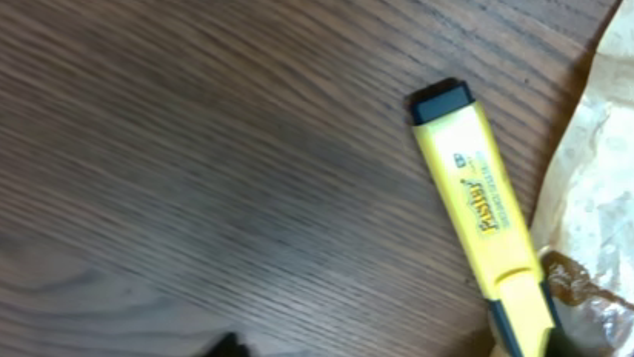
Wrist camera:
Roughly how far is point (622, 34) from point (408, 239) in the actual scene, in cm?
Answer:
11.1 cm
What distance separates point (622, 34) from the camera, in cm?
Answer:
16.8 cm
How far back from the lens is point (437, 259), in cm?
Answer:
20.4 cm
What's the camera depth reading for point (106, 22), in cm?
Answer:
18.2 cm
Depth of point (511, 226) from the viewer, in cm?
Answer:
18.0 cm
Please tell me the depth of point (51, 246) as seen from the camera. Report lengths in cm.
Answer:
21.0 cm
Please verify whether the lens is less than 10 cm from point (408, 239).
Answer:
no
